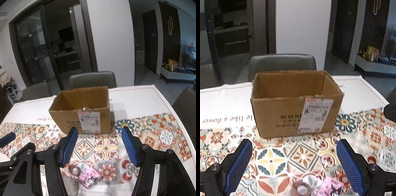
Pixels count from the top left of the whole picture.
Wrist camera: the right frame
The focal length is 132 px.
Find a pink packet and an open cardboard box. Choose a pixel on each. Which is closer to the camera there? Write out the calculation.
Pink packet: pixel (330, 193), depth ≈ 23.9 cm
Open cardboard box: pixel (296, 108), depth ≈ 32.0 cm
Compare the depths: 23.9 < 32.0
Answer: pink packet
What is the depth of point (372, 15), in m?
1.731
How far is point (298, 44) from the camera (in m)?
1.314
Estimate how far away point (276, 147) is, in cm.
36.7
